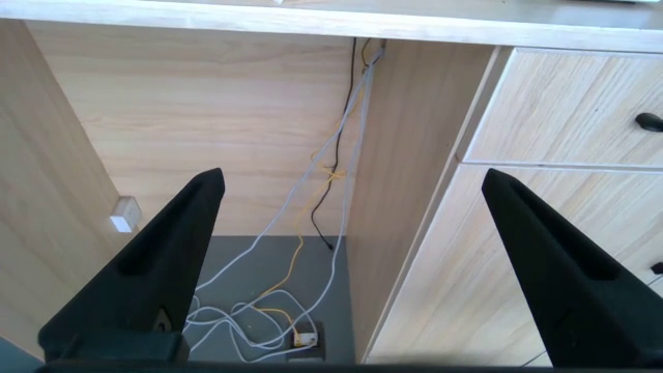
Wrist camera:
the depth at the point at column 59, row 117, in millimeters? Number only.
808
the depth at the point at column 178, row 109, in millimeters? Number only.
861
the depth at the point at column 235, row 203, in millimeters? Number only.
1115
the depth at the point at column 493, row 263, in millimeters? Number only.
549
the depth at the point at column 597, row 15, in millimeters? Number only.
290
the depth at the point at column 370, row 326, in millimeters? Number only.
797
